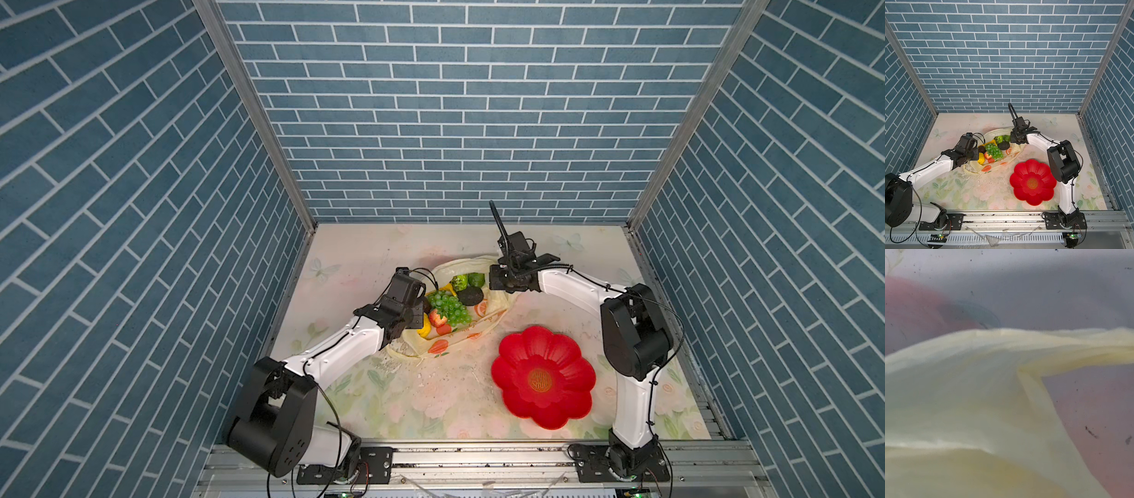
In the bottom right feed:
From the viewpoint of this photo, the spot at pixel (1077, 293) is 185 mm away.
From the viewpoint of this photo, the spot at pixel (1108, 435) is 154 mm away.
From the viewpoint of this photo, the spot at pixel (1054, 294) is 190 mm away.
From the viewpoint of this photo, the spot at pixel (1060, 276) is 192 mm away.
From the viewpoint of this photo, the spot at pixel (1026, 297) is 196 mm away.
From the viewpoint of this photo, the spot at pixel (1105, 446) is 153 mm away.
